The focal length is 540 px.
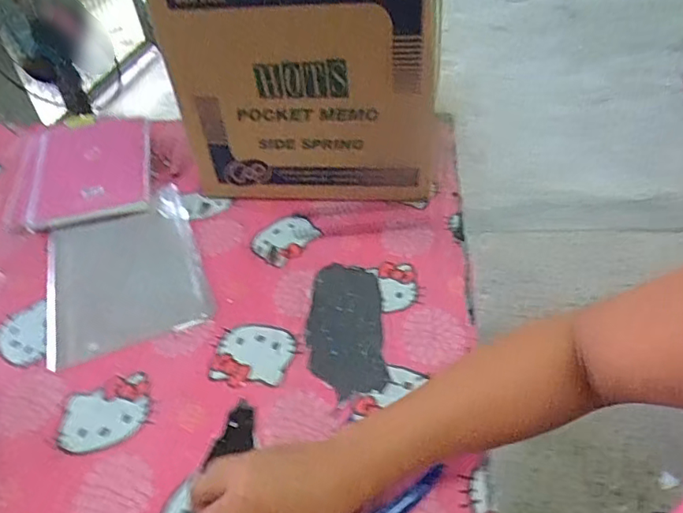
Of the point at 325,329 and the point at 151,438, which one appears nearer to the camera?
the point at 151,438

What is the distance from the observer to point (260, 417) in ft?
1.567

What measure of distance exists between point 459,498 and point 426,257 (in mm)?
265

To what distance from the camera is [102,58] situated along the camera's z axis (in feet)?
5.716

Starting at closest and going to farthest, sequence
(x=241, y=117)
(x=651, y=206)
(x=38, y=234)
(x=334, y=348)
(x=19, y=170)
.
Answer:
(x=334, y=348) < (x=241, y=117) < (x=38, y=234) < (x=19, y=170) < (x=651, y=206)

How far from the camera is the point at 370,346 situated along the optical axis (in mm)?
522

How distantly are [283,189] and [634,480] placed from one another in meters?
1.120

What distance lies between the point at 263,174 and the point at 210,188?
0.081 meters

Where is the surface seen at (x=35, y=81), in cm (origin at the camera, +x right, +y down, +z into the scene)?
(-106.1, -60.6, 187.2)

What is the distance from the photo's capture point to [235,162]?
26.78 inches

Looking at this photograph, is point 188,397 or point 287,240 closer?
point 188,397

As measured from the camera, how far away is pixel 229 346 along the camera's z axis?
21.19 inches

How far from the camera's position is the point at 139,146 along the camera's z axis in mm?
781

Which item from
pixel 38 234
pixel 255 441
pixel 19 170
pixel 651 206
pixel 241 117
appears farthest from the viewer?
pixel 651 206

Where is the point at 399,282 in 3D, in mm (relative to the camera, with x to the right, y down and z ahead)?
(62, 28, 581)

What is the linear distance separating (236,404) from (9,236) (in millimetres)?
427

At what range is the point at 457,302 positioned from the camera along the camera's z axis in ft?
1.784

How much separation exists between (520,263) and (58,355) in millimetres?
1509

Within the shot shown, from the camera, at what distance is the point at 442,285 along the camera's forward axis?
1.873 ft

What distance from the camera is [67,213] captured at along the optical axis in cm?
72.0

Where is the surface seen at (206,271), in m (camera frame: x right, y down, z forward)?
(-0.155, 0.017, 0.620)

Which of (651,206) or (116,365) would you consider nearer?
(116,365)

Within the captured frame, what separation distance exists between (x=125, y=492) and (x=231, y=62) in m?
0.432
